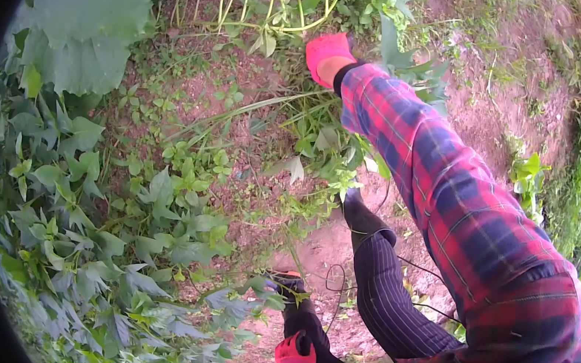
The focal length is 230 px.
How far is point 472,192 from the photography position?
0.142 metres

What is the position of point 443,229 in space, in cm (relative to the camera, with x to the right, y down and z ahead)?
(12.2, 4.1, 15.1)

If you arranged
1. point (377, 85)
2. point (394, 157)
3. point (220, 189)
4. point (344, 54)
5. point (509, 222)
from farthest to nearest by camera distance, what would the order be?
1. point (220, 189)
2. point (344, 54)
3. point (377, 85)
4. point (394, 157)
5. point (509, 222)

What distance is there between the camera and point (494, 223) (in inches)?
4.65

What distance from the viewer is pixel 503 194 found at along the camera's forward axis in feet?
0.432

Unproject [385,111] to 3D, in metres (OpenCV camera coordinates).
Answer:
(0.103, -0.077, 0.227)

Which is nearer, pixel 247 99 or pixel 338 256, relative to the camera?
pixel 247 99

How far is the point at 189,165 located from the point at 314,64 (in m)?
0.299

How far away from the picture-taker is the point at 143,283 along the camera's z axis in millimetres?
325

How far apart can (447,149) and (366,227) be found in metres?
0.463

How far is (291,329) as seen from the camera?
1.849 feet

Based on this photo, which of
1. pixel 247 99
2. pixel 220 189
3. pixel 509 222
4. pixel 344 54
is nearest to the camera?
pixel 509 222

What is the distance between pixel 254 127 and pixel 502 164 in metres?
1.048

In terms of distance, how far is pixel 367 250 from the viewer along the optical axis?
1.697ft

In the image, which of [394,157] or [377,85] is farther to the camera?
[377,85]

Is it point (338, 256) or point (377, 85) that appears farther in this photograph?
point (338, 256)

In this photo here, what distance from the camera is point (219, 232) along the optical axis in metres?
0.465

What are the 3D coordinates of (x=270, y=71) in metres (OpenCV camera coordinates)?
(-0.049, -0.230, 0.442)

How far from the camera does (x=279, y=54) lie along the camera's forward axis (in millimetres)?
427

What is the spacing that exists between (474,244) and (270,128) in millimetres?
444

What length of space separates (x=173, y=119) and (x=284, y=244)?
53.2 centimetres

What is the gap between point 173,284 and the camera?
1.226ft

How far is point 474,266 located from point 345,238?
0.763 meters
